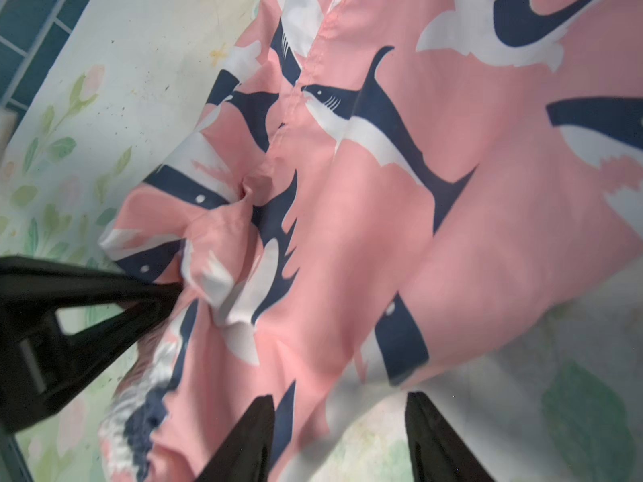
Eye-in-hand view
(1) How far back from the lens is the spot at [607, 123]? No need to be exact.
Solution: Approximately 4 in.
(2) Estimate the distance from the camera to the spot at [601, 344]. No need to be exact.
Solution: Approximately 5 in.
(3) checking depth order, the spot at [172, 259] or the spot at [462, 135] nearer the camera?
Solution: The spot at [462, 135].
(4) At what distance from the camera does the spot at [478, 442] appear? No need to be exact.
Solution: Approximately 5 in.
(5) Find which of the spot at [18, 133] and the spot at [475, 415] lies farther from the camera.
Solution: The spot at [18, 133].
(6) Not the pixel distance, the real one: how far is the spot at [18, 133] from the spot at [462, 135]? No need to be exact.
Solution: Approximately 23 in.
